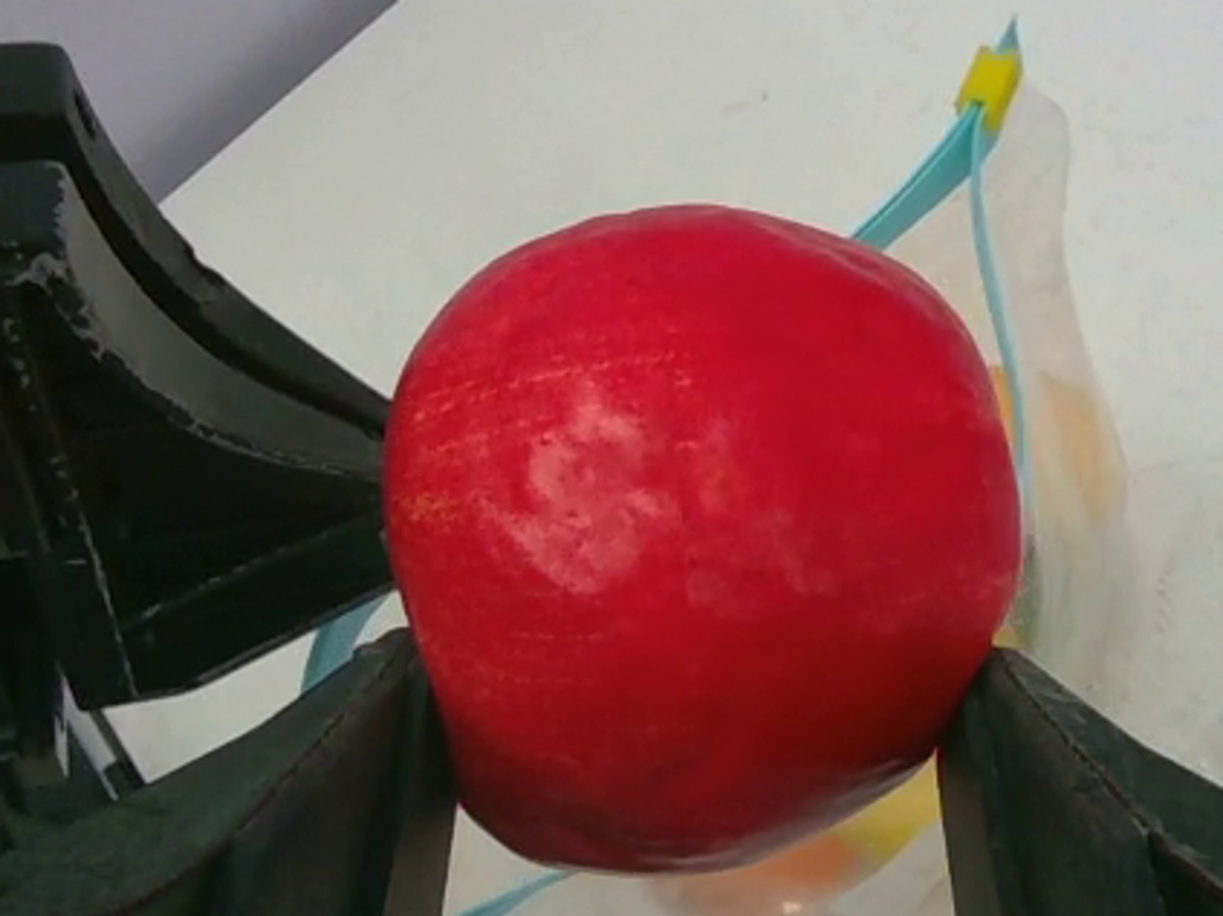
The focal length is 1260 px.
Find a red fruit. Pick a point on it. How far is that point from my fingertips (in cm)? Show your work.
Where the fingertips would meet: at (699, 663), depth ≈ 14.9 cm
Red fruit: at (704, 533), depth ≈ 11.3 cm
Forward = object depth − fingertip depth = 11.3 − 14.9 = -3.6 cm
Right of the fingertips ≈ 0.1 cm
Down from the fingertips ≈ -1.6 cm
Distance = √(forward² + right² + down²) = √((-3.6)² + 0.1² + (-1.6)²) = 3.9 cm
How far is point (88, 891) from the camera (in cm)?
7.2
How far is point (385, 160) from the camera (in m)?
0.603
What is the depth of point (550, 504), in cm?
11.4
